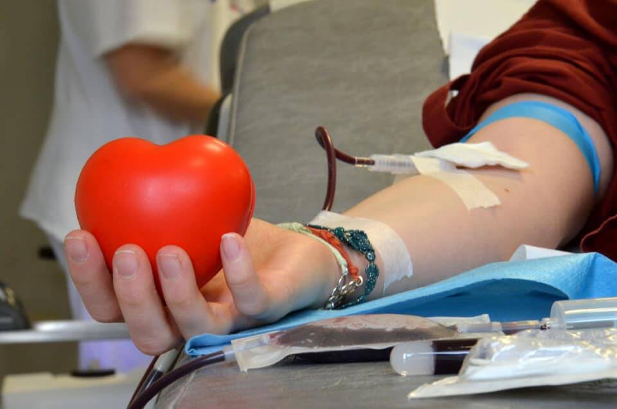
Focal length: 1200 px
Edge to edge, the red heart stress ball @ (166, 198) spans 74 millimeters.
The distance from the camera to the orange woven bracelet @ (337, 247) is 591 millimeters.
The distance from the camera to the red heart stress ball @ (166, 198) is 491 millimeters.
